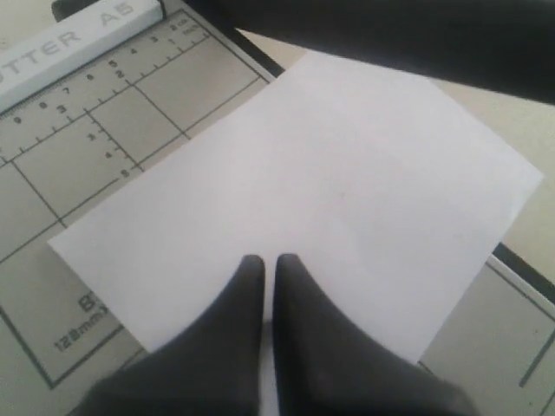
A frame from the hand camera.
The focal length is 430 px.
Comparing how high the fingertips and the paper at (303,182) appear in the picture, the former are lower.
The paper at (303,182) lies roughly 5.0 centimeters from the fingertips.
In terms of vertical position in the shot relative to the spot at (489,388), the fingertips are further up.
